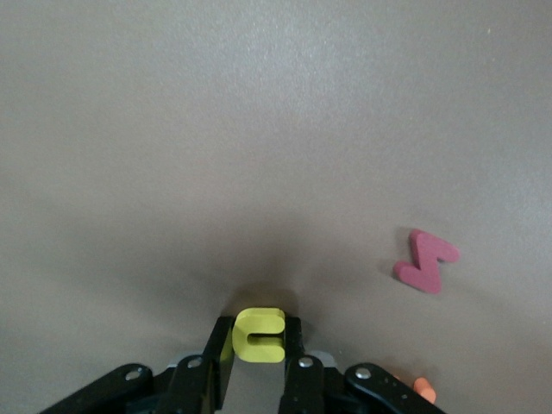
the yellow arch-shaped letter depth: 15 centimeters
viewer distance to the spot at (506, 312): 16 centimeters
the dark red letter distance to camera: 15 centimeters
the spot at (73, 339) depth from viewpoint: 15 centimeters
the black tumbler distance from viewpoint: Not found
